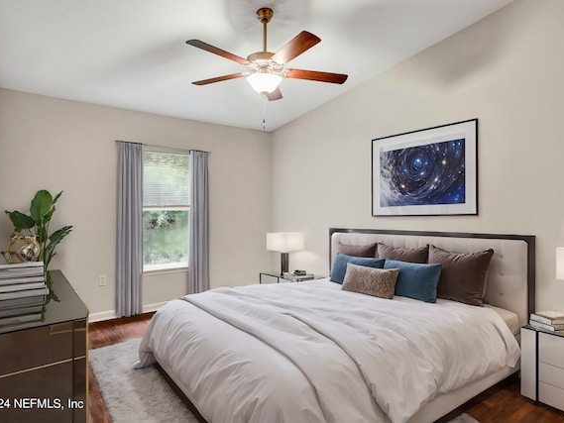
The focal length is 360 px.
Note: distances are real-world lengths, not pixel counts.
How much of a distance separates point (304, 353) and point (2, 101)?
13.5 ft

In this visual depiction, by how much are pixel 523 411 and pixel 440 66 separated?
2.94 m

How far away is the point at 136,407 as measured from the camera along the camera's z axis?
2427mm

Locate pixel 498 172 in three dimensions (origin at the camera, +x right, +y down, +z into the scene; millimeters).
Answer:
(1845, -330, 3010)

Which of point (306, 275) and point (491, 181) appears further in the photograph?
point (306, 275)

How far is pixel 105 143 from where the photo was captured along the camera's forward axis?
4.43 metres

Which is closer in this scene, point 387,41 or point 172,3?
point 172,3

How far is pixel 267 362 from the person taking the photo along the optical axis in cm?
172

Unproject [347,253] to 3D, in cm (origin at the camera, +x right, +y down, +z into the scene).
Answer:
(71, 45, 387)

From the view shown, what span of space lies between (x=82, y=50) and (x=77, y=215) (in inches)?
75.4

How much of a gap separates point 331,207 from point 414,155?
1.36 meters

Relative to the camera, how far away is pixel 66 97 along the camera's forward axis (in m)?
4.15

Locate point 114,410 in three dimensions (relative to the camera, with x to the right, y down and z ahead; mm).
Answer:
(-1102, 1312, 2392)

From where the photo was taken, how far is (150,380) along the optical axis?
2792mm

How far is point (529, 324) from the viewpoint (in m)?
2.57

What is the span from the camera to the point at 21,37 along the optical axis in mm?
2948

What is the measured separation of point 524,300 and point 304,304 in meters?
1.75

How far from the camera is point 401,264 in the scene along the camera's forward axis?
10.3 feet

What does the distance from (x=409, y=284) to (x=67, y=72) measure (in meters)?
3.77

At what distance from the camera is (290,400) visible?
1.51 metres

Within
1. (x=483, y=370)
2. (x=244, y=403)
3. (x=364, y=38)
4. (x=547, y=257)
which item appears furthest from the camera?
(x=364, y=38)

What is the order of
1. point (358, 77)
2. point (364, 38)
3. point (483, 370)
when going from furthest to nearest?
point (358, 77) → point (364, 38) → point (483, 370)

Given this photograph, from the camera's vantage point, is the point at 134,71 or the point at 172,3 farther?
the point at 134,71
